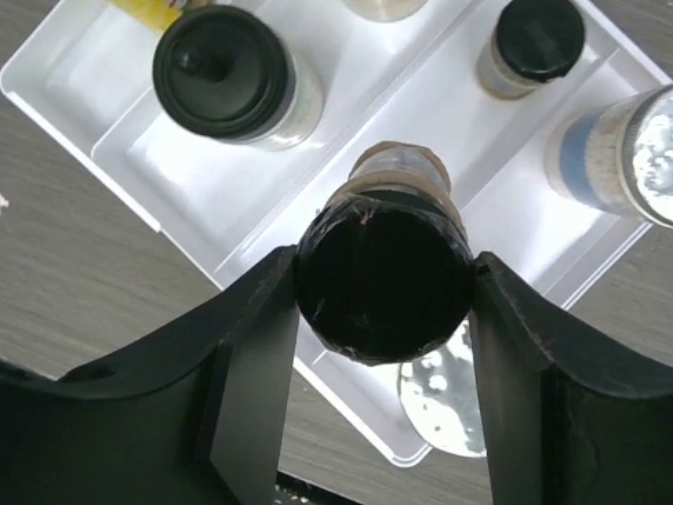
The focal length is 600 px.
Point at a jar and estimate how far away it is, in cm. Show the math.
Position in the image: (228, 77)
Edges: (190, 130), (279, 42)
Apparent size = √((279 − 190)² + (130 − 42)²) = 125 px
Actual size ≈ 5.7 cm
Distance = focal length × actual size / apparent size = 600 × 5.7 / 125 = 27.4 cm
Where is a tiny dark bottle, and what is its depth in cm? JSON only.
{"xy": [384, 262], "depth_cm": 12.8}
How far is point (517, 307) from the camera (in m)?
0.101
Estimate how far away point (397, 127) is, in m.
0.379
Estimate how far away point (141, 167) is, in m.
0.385
